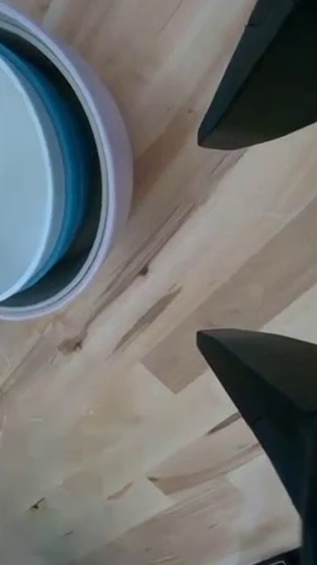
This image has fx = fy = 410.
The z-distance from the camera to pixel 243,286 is 12.1 inches.
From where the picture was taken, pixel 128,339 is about 14.2 inches away.
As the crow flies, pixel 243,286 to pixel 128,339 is 4.5 inches.
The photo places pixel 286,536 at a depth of 15.4 inches.
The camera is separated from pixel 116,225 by 9.0 inches.
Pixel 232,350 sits 3.2 inches from the camera.
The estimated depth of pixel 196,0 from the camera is 9.6 inches.
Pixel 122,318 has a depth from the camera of 13.9 inches.
